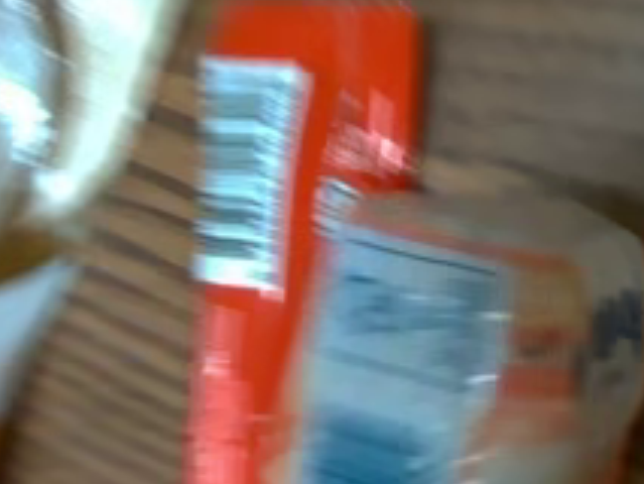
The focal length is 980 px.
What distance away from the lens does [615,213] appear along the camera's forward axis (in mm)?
130

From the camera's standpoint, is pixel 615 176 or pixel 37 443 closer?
pixel 615 176

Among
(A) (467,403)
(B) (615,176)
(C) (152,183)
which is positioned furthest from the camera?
(C) (152,183)

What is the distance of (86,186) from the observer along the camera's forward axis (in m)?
0.17

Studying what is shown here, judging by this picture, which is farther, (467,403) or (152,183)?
(152,183)

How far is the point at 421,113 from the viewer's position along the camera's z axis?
0.468 feet

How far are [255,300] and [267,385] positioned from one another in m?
0.01

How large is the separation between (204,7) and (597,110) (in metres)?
0.07

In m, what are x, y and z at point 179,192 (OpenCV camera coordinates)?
(-0.021, -0.008, 0.160)

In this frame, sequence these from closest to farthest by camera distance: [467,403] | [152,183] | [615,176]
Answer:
[467,403]
[615,176]
[152,183]

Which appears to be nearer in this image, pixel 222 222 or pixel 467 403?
pixel 467 403

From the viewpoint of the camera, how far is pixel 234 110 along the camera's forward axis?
5.74 inches

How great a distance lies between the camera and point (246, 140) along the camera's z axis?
0.473 feet

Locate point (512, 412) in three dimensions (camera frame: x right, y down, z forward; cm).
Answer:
(1.6, 1.5, 8.3)

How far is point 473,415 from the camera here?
0.08 m

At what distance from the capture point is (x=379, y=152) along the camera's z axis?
137mm

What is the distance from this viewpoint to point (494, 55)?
13.8 centimetres

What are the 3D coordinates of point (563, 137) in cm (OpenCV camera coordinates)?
(3.4, -1.5, 13.3)

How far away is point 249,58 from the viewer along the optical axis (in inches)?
5.76

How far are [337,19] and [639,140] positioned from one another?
4.6cm

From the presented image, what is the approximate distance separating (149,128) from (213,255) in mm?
29

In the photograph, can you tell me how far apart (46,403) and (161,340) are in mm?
24

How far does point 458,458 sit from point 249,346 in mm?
64
